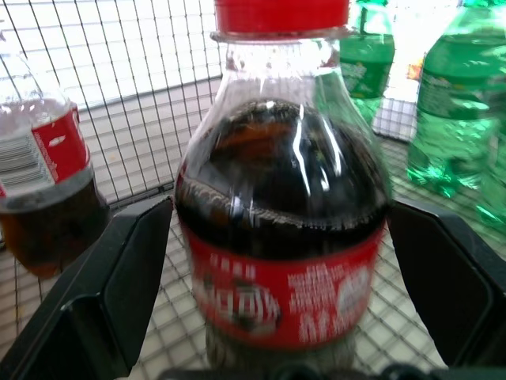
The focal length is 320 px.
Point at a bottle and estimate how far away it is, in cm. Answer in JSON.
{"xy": [285, 229], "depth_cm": 6.9}
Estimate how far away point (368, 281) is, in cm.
9.2
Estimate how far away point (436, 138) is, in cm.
24.6
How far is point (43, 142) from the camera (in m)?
0.165
